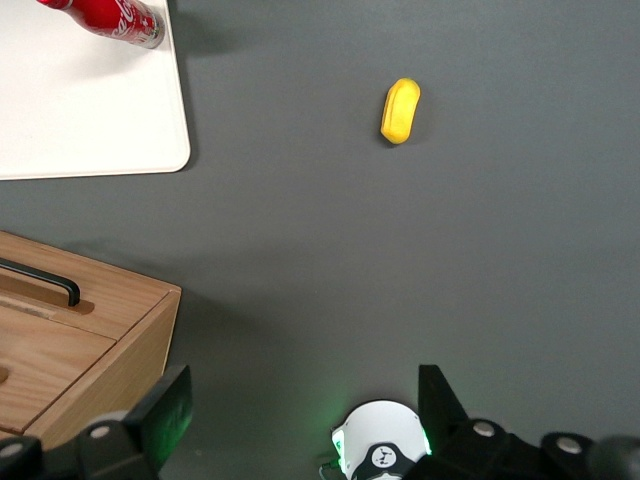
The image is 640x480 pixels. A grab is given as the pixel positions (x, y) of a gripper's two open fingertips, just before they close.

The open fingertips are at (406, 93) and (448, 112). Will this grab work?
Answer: No

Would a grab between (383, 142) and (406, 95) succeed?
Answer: No

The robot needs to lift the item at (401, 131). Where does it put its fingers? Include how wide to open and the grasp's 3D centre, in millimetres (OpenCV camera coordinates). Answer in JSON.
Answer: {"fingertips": [[376, 105], [417, 116]], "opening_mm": 58, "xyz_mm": [98, -175, 521]}

